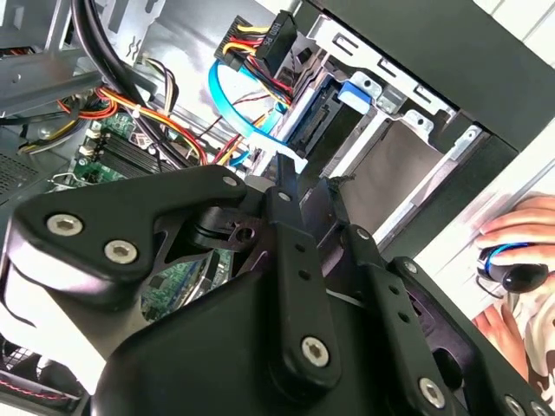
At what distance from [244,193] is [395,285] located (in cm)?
5.3

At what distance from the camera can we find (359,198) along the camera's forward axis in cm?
31.2

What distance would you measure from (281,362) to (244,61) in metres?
0.176

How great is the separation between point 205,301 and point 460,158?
0.161m

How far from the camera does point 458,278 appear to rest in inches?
16.79

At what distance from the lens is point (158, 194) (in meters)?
0.088

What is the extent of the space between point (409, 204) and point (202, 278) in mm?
217

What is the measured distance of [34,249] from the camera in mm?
62

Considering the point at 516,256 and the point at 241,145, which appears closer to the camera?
the point at 241,145

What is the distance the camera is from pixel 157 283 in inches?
16.81

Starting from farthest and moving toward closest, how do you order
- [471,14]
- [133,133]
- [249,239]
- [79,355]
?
[133,133] > [471,14] > [249,239] > [79,355]

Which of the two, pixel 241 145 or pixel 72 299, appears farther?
pixel 241 145

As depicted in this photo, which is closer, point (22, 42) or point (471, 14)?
point (471, 14)

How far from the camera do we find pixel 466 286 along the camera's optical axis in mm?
432

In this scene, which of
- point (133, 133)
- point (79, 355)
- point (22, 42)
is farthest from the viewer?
point (133, 133)

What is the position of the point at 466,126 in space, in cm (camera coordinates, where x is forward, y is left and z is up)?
(17.1, -9.6, 4.0)

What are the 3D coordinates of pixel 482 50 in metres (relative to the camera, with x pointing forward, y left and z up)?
(0.151, -0.092, 0.069)

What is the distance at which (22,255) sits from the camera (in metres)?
0.064

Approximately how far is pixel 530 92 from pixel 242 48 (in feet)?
0.446

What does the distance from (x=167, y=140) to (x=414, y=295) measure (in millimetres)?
230

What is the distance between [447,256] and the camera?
0.412 m

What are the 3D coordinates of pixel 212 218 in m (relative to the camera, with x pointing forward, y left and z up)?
(0.104, 0.019, -0.004)

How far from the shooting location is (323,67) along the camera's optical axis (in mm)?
198
